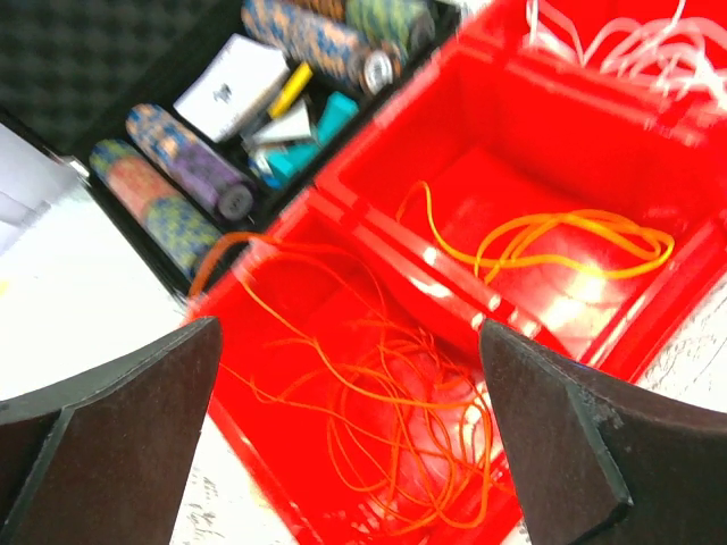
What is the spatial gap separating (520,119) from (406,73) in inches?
3.94

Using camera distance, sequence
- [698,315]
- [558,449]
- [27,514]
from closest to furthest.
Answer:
[27,514], [558,449], [698,315]

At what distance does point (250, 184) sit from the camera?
0.330 m

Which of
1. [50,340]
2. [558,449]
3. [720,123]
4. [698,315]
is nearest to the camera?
[558,449]

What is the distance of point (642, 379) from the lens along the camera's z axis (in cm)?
22.7

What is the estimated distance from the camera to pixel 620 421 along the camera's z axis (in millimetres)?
72

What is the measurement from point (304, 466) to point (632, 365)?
0.161 m

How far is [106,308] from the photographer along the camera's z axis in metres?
0.369

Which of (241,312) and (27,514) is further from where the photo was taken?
(241,312)

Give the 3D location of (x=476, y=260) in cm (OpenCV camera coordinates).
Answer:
(7.5, -1.0, 27.3)

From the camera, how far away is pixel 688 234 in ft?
0.683

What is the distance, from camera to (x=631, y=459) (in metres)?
0.069

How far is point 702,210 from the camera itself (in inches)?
8.20

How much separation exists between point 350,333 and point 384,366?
0.113ft

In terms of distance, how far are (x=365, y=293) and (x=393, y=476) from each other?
0.110 metres

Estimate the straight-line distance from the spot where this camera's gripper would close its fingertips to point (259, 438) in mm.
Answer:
93

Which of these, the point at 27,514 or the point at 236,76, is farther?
the point at 236,76

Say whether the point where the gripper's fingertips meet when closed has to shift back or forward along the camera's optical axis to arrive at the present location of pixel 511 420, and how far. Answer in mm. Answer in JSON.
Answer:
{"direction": "back", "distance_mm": 29}

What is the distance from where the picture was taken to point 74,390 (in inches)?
3.30

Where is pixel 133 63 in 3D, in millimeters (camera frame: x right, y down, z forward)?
(-198, -191, 395)

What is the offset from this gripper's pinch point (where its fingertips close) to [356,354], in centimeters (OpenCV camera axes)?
(0.2, 3.1, 12.9)

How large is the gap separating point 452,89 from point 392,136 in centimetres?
4.9

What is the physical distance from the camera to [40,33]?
1.144ft

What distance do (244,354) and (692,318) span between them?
24.6cm

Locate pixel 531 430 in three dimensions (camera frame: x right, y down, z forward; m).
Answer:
(0.043, 0.037, 0.107)

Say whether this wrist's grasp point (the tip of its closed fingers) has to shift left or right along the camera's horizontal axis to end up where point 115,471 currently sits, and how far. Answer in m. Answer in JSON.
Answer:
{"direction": "left", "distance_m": 0.045}

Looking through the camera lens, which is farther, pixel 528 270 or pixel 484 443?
pixel 528 270
